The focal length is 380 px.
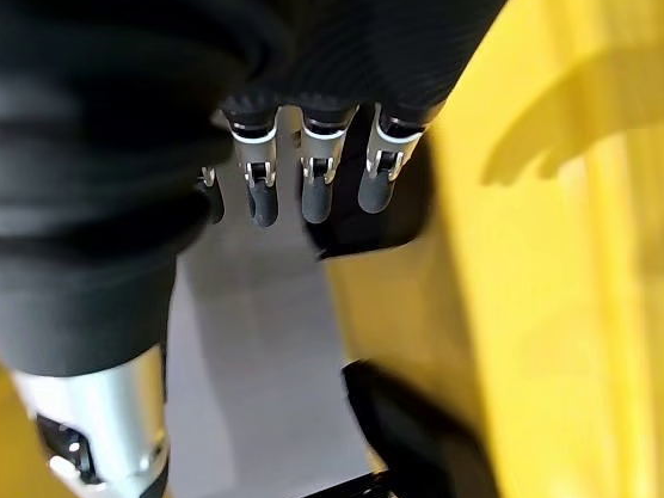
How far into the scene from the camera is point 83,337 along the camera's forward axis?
0.188ft

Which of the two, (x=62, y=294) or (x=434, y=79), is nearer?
(x=62, y=294)

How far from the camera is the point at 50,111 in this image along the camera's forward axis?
0.042m

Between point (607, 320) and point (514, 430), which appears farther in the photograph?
point (514, 430)

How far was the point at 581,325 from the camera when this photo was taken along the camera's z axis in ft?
0.695

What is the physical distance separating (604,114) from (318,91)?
0.519 ft

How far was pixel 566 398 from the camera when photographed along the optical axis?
23.3 centimetres

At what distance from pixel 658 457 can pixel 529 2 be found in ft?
0.755

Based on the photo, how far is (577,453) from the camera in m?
0.233

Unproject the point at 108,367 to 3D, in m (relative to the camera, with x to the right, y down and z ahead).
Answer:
(-0.040, 0.021, 0.063)

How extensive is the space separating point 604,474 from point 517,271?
0.124 meters

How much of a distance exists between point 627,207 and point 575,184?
2.8cm

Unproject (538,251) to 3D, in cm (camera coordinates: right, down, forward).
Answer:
(12.0, 0.2, 23.2)

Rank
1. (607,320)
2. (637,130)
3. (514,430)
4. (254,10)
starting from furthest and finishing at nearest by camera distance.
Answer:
(514,430) → (607,320) → (637,130) → (254,10)

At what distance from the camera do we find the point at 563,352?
0.228 meters

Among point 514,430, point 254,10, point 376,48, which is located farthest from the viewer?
point 514,430

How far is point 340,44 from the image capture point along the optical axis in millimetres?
71

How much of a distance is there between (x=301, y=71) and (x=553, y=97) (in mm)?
175

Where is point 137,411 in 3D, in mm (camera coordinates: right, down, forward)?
(-39, 32, 71)

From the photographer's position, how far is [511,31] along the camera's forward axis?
0.217 m

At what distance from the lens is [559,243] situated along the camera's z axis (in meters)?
0.216

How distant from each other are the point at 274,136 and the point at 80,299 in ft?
0.359

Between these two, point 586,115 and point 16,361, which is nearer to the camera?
point 16,361
